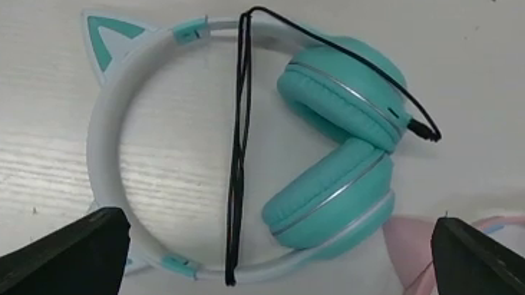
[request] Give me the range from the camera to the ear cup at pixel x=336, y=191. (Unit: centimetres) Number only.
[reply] 32.6
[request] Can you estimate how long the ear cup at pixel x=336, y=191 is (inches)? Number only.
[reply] 3.3
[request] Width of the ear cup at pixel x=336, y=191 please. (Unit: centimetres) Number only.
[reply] 4.0
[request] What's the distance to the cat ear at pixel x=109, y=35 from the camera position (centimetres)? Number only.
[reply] 35.7
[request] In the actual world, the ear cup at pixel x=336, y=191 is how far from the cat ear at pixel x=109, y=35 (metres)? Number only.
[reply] 0.175
